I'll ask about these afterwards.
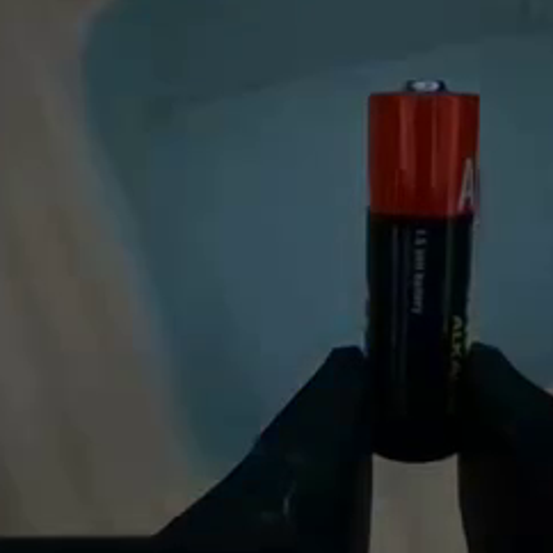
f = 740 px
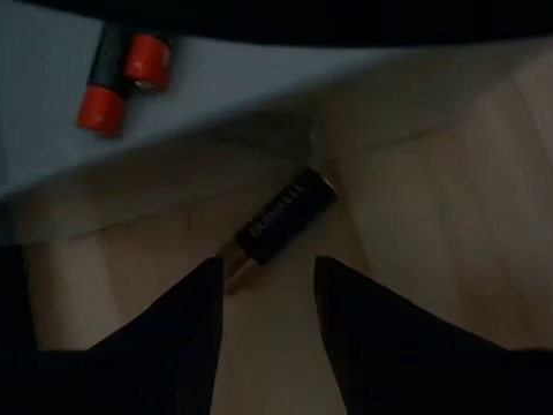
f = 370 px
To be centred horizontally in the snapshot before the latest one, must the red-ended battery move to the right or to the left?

left

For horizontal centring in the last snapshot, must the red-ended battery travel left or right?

right

